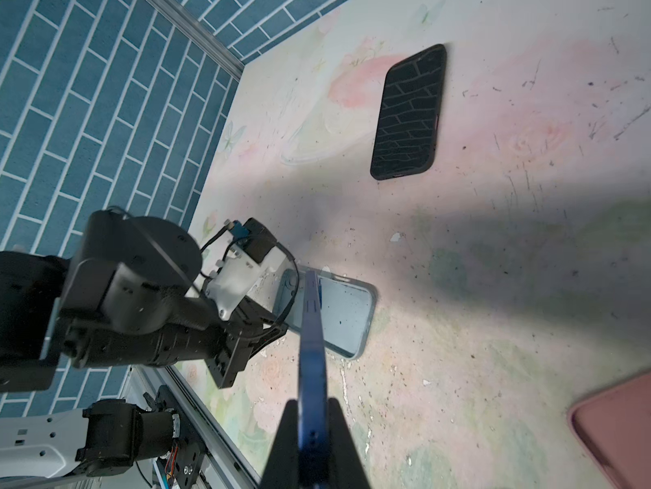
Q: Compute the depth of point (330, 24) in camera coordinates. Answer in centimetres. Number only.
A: 53.1
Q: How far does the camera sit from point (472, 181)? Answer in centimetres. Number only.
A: 27.5
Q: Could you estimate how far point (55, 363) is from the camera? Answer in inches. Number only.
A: 6.0
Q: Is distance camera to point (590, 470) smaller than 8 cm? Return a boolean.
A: false
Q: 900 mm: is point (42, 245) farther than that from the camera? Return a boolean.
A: false
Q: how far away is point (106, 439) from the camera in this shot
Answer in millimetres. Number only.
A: 339
